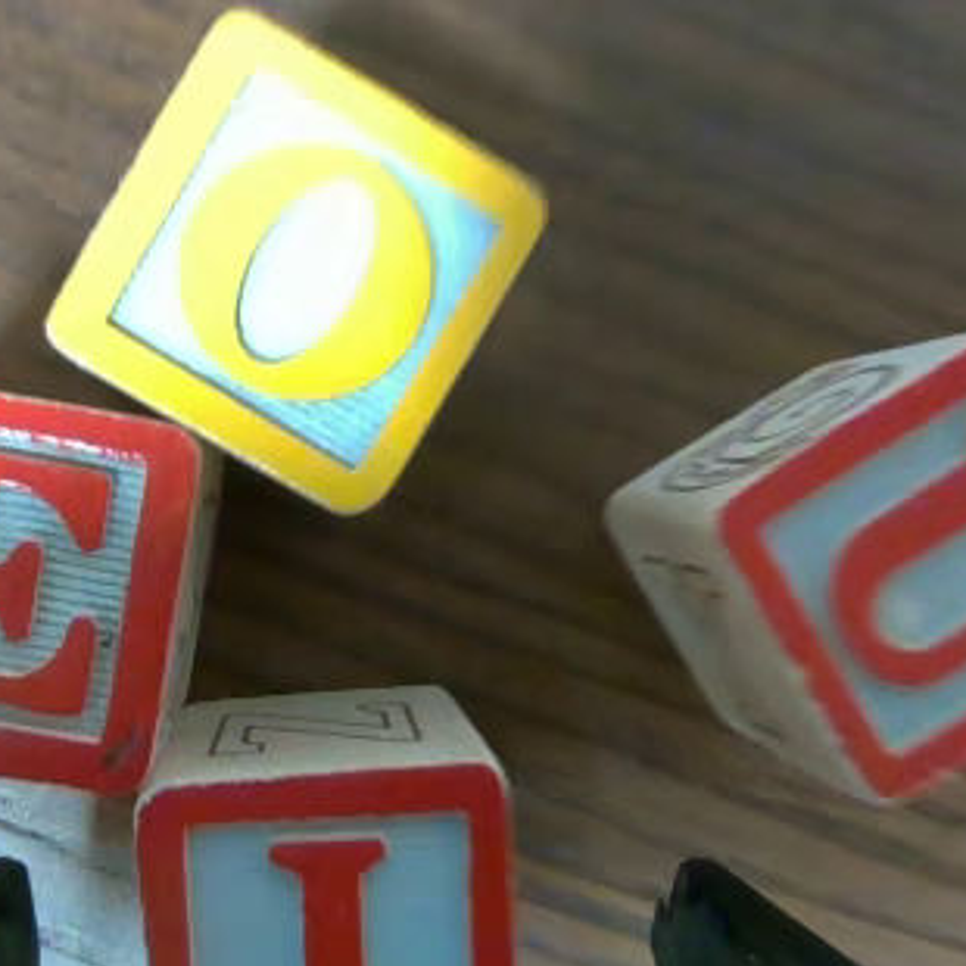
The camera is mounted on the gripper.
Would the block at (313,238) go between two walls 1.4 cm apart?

no

